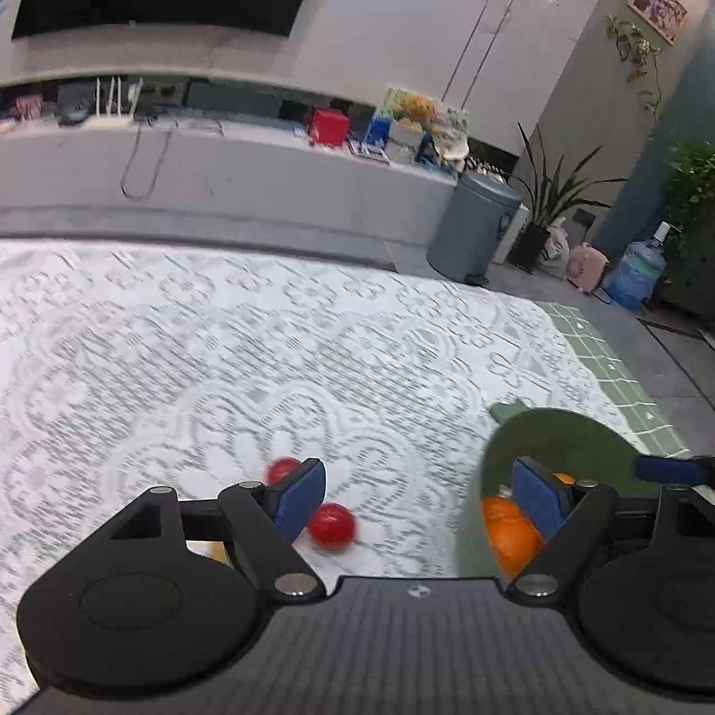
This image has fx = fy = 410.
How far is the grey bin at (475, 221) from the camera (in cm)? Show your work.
Actual size ≈ 23.7 cm
Edges: (443, 215), (500, 241)
Size in pixels = √((500 − 443)² + (241 − 215)²) = 63 px
Depth = focal length × actual size / size in pixels = 410 × 23.7 / 63 = 154.2 cm
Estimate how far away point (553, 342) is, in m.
0.565
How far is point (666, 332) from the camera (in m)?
2.269
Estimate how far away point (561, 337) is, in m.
0.588
